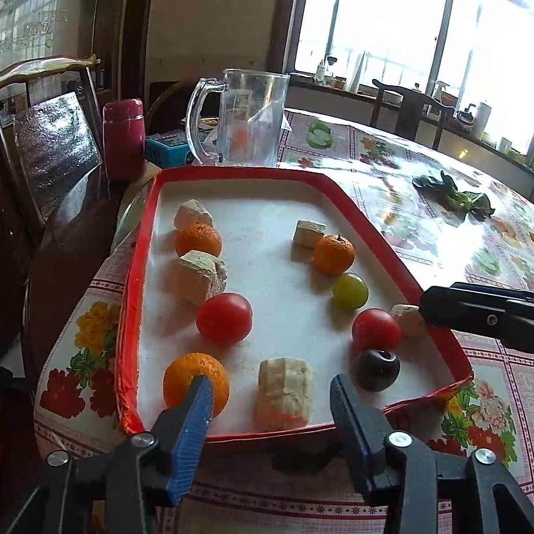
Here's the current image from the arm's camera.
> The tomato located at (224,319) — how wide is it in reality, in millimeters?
About 34 millimeters.
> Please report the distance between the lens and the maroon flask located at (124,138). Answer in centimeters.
About 37.0 centimeters.
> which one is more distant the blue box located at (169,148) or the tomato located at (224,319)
The blue box.
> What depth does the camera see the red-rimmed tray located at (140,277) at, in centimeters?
About 19.6 centimeters.
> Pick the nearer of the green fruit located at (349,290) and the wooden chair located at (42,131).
The green fruit.
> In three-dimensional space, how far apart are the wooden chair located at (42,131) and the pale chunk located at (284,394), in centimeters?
About 67.5 centimeters.
